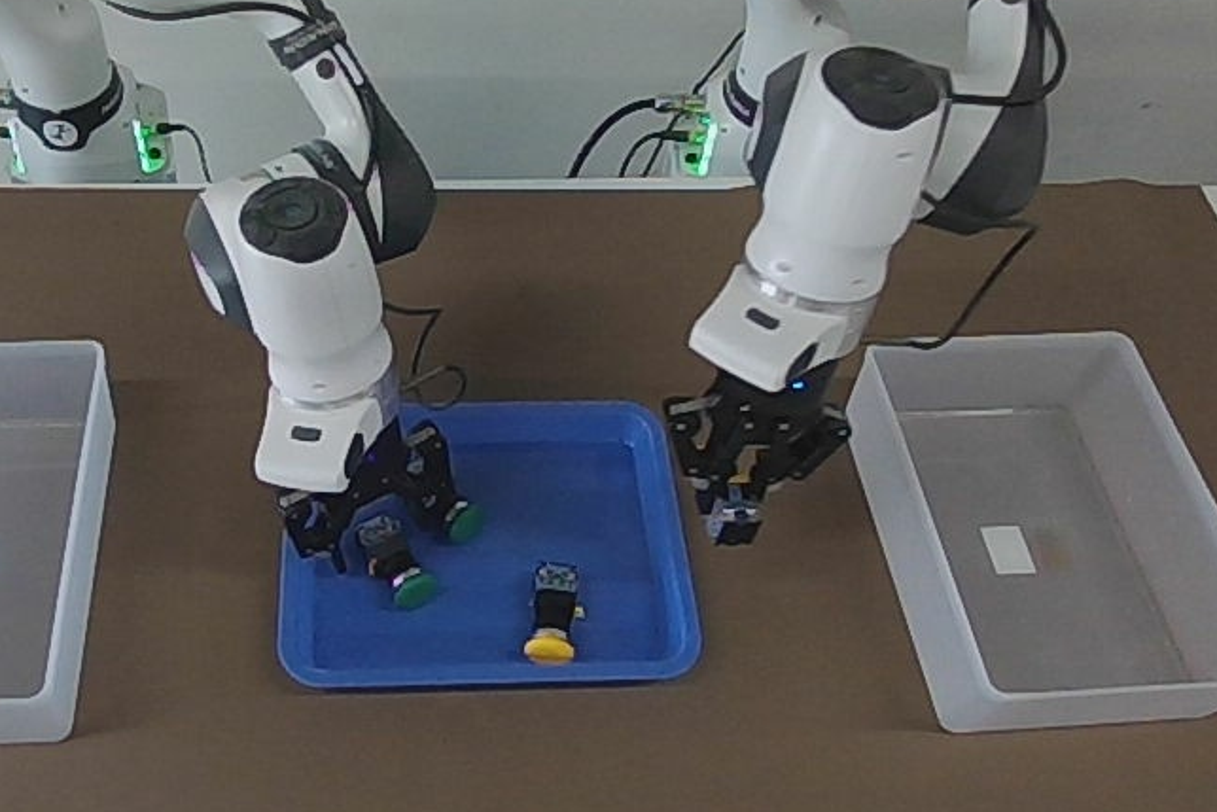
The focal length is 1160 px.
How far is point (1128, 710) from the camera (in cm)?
90.7
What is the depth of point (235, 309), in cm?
78.5
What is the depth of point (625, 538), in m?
0.94
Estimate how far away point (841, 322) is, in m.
1.14
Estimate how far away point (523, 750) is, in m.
0.89
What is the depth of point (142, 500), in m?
1.01
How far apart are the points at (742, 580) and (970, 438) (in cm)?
27.3
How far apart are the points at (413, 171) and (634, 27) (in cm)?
116.7
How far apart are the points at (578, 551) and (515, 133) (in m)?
1.18
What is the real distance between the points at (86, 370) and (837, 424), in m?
0.67
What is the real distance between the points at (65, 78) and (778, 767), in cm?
96.7
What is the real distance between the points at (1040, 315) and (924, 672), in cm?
43.9
